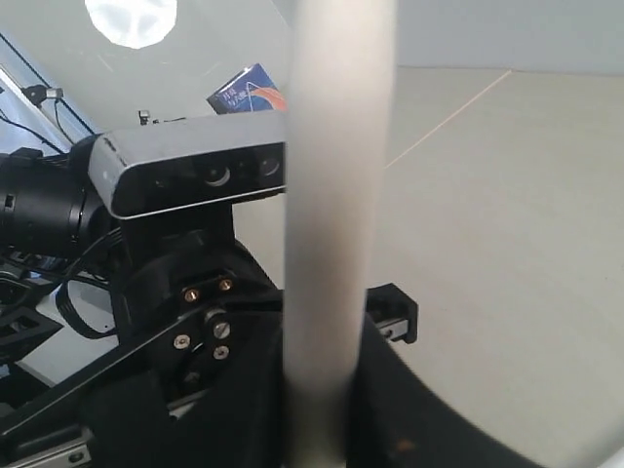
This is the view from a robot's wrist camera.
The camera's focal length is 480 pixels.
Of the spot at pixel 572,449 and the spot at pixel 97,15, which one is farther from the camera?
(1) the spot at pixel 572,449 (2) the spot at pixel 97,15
(2)
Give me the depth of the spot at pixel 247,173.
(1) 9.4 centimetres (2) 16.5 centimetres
(2)
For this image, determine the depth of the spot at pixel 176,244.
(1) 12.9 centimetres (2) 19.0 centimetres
(2)
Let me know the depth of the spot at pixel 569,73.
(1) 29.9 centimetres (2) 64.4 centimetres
(2)
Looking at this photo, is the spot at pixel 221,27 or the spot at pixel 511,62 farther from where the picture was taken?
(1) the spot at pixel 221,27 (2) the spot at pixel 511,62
(1)
